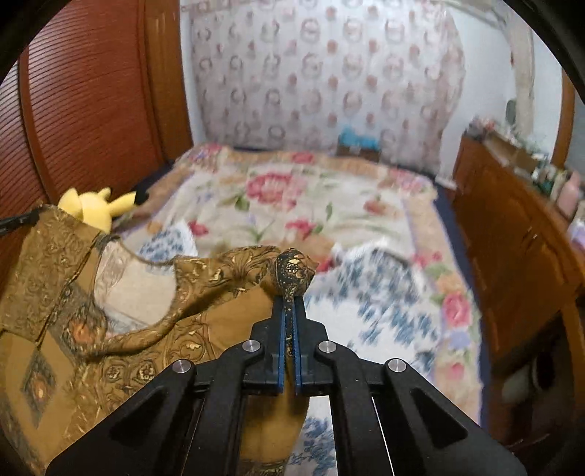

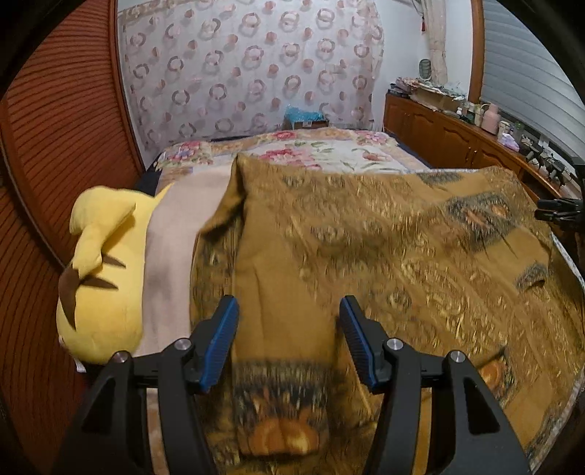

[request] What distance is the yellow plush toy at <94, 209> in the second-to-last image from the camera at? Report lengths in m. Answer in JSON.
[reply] {"result_m": 0.53}
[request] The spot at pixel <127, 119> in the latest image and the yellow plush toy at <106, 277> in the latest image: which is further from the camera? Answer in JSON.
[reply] {"result": "spot at pixel <127, 119> in the latest image"}
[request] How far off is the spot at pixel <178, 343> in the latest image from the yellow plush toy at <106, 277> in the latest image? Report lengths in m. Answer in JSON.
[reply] {"result_m": 0.33}
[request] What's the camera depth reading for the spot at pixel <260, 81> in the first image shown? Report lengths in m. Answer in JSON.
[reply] {"result_m": 1.50}
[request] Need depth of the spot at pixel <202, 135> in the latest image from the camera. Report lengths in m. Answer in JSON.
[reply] {"result_m": 1.70}
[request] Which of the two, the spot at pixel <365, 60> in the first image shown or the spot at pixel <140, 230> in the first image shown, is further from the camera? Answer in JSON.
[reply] {"result": "spot at pixel <365, 60> in the first image shown"}
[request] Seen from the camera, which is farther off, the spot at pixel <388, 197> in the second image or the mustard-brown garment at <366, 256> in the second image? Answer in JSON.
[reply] {"result": "spot at pixel <388, 197> in the second image"}
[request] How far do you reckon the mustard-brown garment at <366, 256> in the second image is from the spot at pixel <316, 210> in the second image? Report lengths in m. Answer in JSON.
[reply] {"result_m": 0.06}
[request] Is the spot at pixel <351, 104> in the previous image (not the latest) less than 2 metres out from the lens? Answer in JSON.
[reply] {"result": true}
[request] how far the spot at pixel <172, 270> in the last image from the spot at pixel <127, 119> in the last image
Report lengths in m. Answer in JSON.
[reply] {"result_m": 1.07}
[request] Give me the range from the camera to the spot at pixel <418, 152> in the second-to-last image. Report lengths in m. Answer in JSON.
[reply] {"result_m": 1.47}
